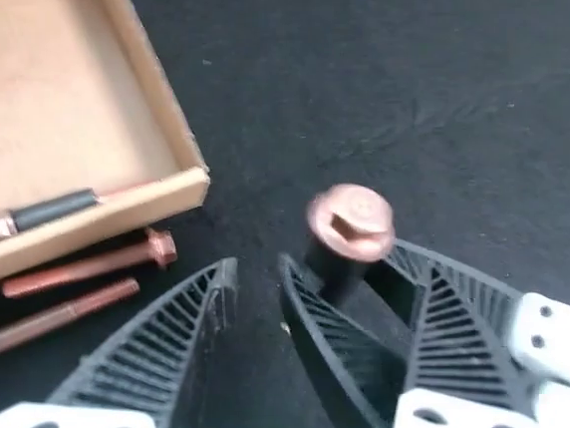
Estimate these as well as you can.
The 3D distance between the surface at 6,313 and the surface at 101,407 comes to 14.7 cm.
The surface at 31,417 is at a depth of 7.5 cm.
The surface at 101,407 lies at roughly 8.4 cm from the camera.
Seen from the camera, the surface at 422,250 lies at a depth of 13.6 cm.
The distance between the lens and the surface at 16,63 is 23.9 cm.
